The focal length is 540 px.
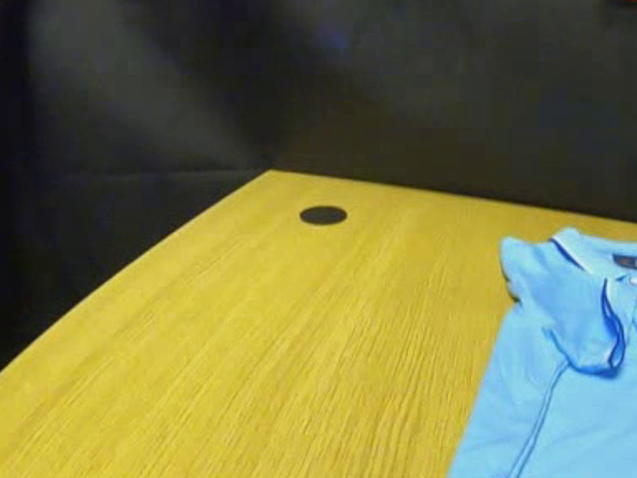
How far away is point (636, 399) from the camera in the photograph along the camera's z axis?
291 mm

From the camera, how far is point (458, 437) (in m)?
0.286

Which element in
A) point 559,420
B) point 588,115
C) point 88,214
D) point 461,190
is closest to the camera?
point 559,420

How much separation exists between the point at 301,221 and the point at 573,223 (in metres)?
0.321

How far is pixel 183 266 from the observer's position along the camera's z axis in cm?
50.1

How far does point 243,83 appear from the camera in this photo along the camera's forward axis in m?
0.688

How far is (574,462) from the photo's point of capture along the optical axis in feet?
0.821

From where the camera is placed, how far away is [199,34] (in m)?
0.669

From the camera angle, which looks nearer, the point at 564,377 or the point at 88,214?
the point at 564,377

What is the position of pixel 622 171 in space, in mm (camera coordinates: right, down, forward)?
(361, -101, 562)

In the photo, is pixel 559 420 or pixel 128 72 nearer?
pixel 559 420

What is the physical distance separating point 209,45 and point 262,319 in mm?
456

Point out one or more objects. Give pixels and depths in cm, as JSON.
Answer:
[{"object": "wooden table", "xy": [175, 458], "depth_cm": 28.6}]

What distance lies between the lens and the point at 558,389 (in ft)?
1.022

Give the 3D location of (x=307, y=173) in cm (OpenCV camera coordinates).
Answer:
(-1.8, -10.0, 72.8)

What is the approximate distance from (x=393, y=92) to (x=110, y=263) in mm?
532

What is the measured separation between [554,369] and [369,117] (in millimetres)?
444

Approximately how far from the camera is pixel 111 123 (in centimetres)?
73.6
